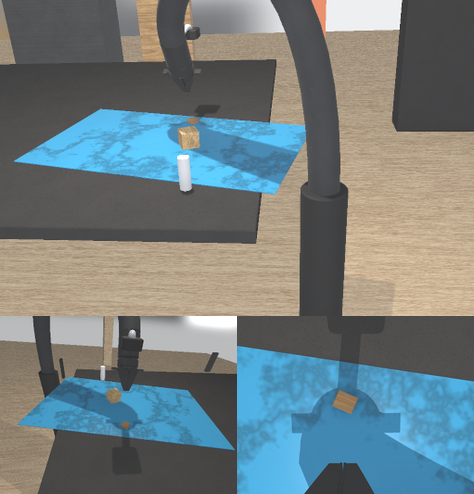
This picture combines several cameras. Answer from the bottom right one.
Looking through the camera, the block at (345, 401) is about 21.2cm away.
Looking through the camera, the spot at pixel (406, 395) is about 22.3cm away.
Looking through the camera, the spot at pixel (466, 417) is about 22.2cm away.
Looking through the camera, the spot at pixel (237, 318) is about 22.7cm away.
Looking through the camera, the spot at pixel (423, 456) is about 22.2cm away.
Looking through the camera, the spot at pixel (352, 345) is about 22.6cm away.
